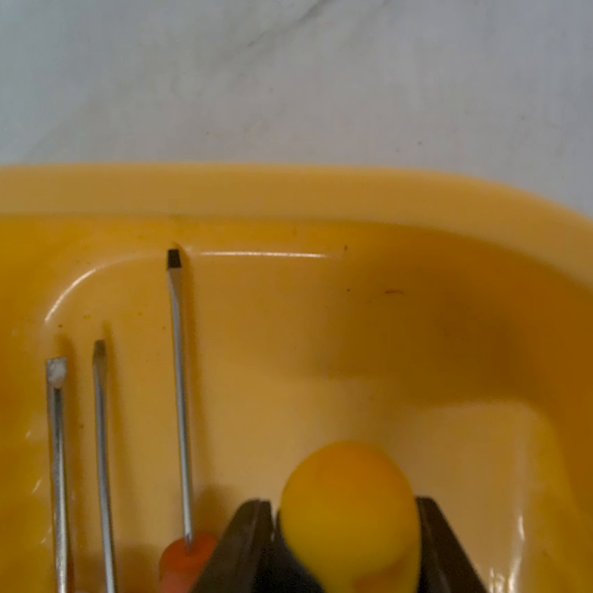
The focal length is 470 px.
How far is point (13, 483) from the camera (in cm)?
12.5
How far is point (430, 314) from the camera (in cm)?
11.0
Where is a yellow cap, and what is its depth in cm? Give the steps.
Pixel: (349, 520)
Endpoints: (307, 569), (416, 505)
Span in the image = sqrt((416 - 307)^2 + (569 - 505)^2) = 126 px
Physical span: about 1.9 cm
Depth = focal length * physical span / span in the image = 470 * 1.9 / 126 = 7.1 cm
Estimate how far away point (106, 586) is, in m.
0.132
